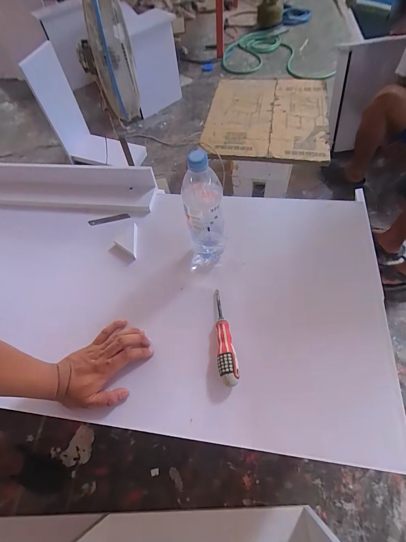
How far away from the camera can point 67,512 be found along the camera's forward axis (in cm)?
98.1

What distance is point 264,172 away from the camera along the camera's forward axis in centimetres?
152.7

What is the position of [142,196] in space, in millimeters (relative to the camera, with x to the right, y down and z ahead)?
(-157, -192, 719)

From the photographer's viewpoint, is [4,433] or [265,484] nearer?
[265,484]

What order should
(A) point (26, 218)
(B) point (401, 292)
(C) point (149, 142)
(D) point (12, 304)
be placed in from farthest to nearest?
(C) point (149, 142) → (B) point (401, 292) → (A) point (26, 218) → (D) point (12, 304)

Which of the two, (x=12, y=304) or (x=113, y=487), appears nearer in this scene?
(x=12, y=304)

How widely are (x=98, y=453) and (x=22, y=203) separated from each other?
96.4 cm

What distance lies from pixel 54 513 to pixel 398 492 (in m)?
1.231

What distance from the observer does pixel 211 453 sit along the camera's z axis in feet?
3.329

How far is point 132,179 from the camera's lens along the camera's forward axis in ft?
2.387

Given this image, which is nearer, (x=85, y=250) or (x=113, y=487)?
(x=85, y=250)

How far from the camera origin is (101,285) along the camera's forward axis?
639mm

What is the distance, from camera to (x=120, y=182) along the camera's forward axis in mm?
740

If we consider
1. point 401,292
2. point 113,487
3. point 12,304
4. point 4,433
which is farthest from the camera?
point 401,292

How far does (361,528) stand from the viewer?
87.3 centimetres

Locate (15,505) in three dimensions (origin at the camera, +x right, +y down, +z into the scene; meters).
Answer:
(-0.700, 0.876, 1.002)

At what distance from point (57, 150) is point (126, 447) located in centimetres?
229.9

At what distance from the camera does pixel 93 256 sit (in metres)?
0.667

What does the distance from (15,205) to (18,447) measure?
1.001 metres

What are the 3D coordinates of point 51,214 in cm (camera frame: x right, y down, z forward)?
(-40.7, -15.1, 75.0)

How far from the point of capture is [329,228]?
1.982 ft

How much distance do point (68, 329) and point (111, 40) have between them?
1.319 meters

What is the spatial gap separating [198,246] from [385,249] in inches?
49.56
